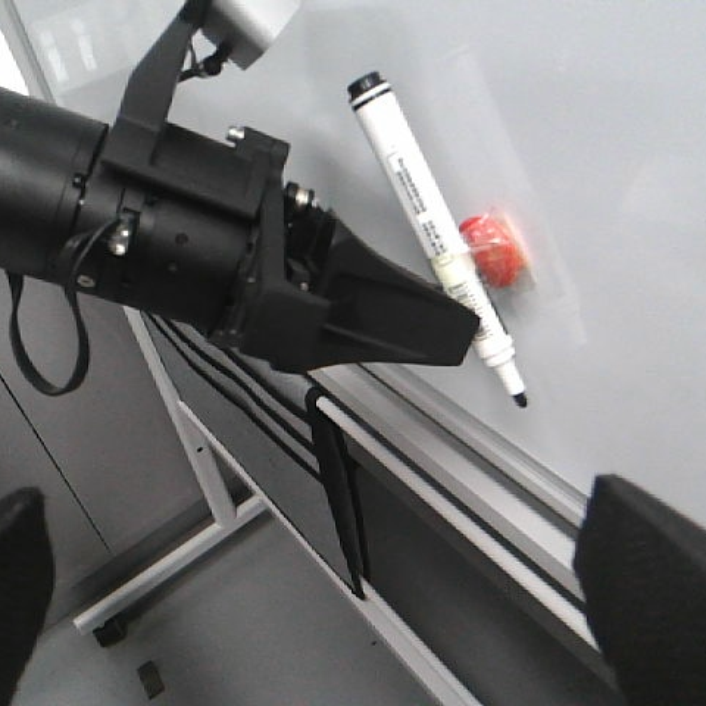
Give the distance from the end effector fingertips to the white marker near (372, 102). Measure in inches. Number only.
7.3

